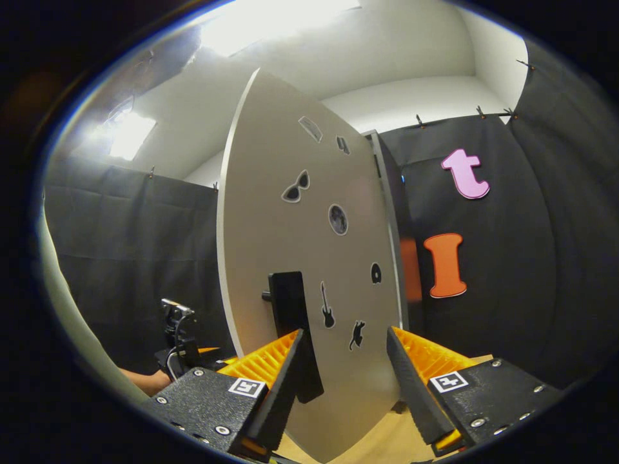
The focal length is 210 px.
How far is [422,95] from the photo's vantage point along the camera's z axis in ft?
2.73

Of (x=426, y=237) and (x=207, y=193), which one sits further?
(x=207, y=193)

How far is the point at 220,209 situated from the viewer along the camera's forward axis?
0.431ft

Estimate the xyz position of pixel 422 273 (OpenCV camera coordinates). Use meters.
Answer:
(0.335, 0.142, 0.538)

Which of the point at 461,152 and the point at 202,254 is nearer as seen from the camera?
the point at 461,152

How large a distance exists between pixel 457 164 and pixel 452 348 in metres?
0.68

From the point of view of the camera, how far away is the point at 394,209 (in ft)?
1.02

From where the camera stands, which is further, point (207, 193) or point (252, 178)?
point (207, 193)

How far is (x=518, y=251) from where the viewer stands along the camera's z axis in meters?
0.36

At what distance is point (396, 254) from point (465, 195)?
1.349 feet

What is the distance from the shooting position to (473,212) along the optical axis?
46.1cm

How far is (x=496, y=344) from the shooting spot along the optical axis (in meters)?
0.33

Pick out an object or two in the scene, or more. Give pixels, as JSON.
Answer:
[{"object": "cabinet door", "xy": [306, 270]}]

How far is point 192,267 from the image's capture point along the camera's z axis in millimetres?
1121

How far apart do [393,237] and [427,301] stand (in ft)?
1.25

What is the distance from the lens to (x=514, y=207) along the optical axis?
1.228 ft

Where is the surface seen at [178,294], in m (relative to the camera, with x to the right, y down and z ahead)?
(-0.860, 0.439, 1.080)

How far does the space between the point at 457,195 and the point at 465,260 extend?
8.82 inches
